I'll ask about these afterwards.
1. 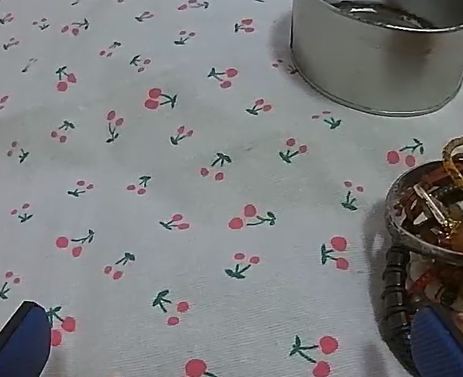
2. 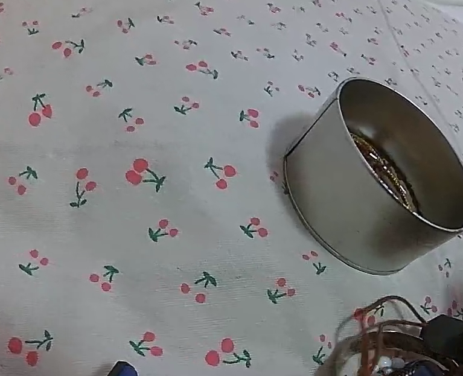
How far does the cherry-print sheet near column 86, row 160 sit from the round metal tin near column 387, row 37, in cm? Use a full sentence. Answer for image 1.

The 3D distance between the round metal tin near column 387, row 37 and the cherry-print sheet near column 86, row 160 comes to 15.5 cm.

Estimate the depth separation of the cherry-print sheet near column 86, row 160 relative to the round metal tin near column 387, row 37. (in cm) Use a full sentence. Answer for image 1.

How much farther the cherry-print sheet near column 86, row 160 is than the round metal tin near column 387, row 37 from the camera: 4.7 cm.

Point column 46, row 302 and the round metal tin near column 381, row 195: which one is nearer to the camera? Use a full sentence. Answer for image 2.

Of point column 46, row 302 and the round metal tin near column 381, row 195, the one in front from the camera's view is point column 46, row 302.

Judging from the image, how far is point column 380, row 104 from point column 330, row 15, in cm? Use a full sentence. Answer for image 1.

The direct distance between point column 380, row 104 and point column 330, row 15 works out to 5.0 cm.

